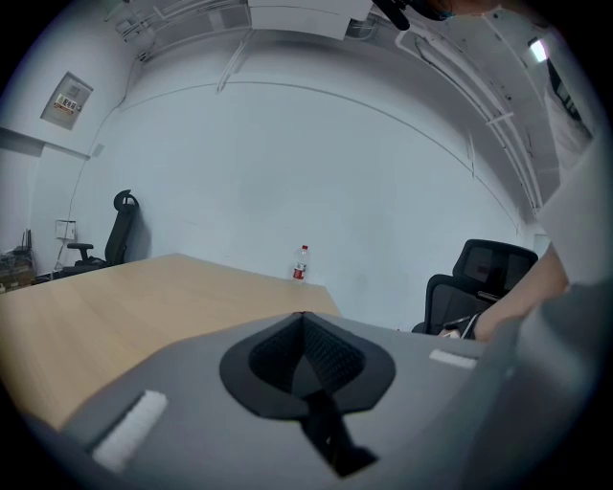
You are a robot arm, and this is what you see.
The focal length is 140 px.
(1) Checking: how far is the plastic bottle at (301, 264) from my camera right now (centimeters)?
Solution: 80.5 centimeters
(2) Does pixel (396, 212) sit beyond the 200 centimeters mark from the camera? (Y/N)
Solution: N
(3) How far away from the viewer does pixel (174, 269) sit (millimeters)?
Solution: 556 millimeters
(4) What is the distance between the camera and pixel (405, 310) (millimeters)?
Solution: 973 millimeters
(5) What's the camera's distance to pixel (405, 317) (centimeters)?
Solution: 98.0 centimeters
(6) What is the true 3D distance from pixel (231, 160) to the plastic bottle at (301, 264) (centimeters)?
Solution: 77.4 centimeters
